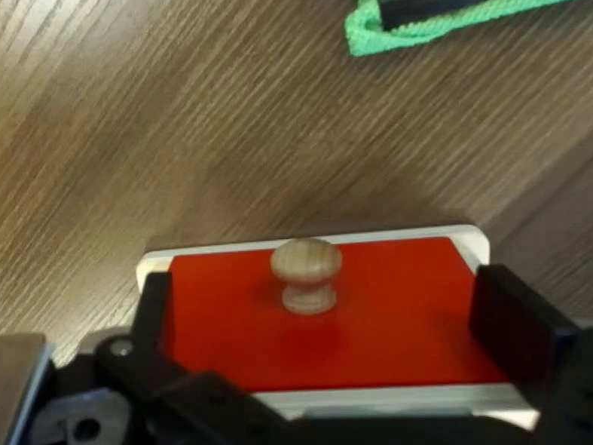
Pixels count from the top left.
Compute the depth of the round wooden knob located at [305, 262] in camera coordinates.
roughly 0.190 m
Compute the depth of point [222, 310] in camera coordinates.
roughly 0.194 m
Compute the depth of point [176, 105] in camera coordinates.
roughly 0.229 m
